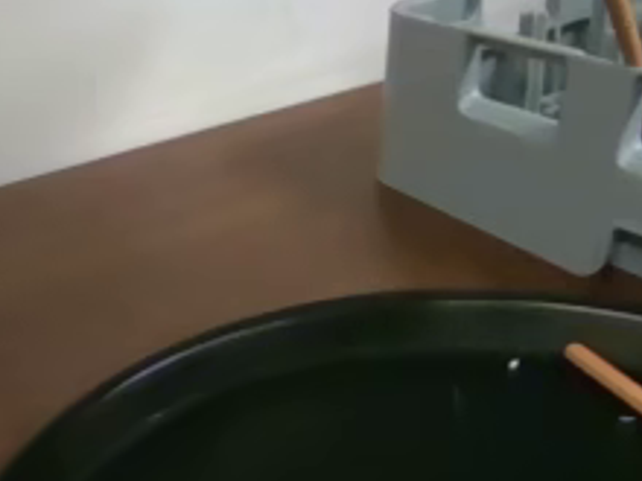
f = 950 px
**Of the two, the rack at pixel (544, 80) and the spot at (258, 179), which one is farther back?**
The spot at (258, 179).

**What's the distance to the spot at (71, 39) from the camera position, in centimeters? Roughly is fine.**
62 cm.

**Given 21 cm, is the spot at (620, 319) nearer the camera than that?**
No.

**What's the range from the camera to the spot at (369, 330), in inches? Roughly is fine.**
17 in.

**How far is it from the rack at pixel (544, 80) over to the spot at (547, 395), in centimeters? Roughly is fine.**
17 cm.

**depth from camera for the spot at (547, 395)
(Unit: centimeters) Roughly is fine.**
41 cm.

